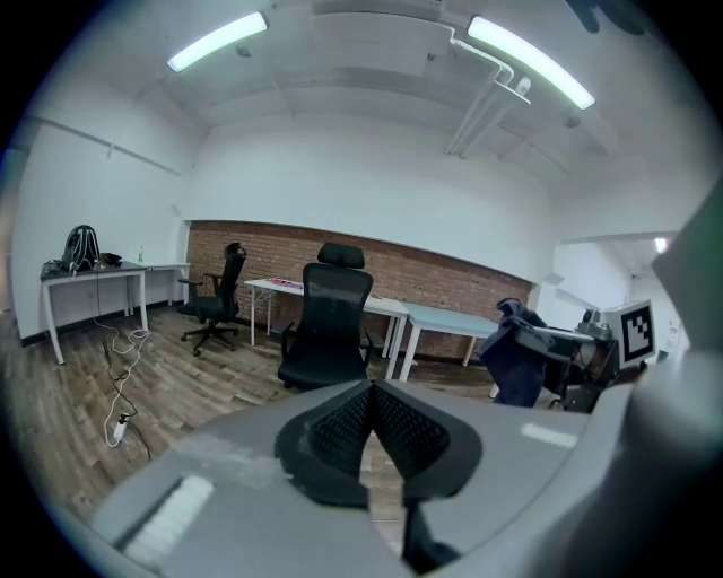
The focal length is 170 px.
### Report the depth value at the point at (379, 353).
2.14 metres

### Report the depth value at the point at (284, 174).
1.68 metres

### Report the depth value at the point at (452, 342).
2.16 metres

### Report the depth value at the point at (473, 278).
2.03 metres

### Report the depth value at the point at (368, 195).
1.76 metres

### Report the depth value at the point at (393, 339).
2.07 metres

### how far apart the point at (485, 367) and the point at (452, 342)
0.74 metres

